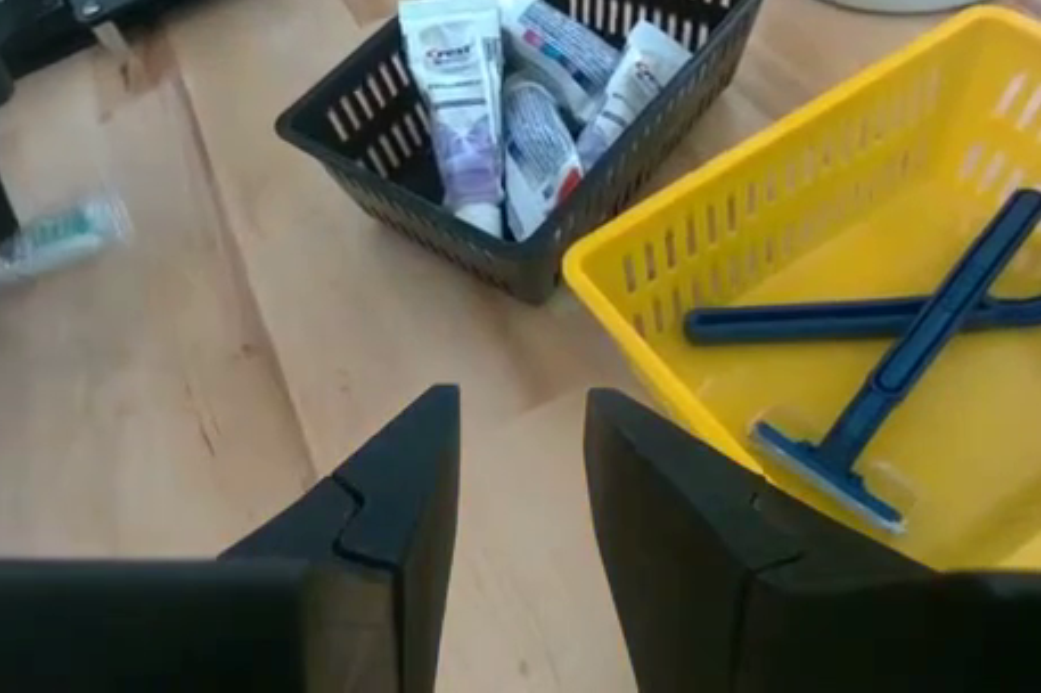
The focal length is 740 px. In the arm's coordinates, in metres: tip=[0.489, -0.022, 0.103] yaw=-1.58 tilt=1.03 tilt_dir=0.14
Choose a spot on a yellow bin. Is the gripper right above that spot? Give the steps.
Yellow bin: pixel (882, 215)
Where the gripper would land: (603, 607)
Offset right in the image ≈ 0.104 m
Offset up in the image ≈ 0.114 m
Image right, in the arm's axes = (cos(yaw), sin(yaw)) = (cos(-1.58), sin(-1.58)) = (-0.009, -1.000)
Image up, in the arm's axes = (-sin(yaw), cos(yaw)) = (1.000, -0.009)
Move = offset right × image right + offset up × image up = 0.104 × (-0.009, -1.000) + 0.114 × (1.000, -0.009) = (0.113, -0.105) m
New position = tip + move = (0.489, -0.022) + (0.113, -0.105) = (0.602, -0.127) m
Length of the move = √(0.113² + (-0.105)²) = 0.154 m
Lined up (within 0.02 m)? 0.154 ≥ 0.02, so no
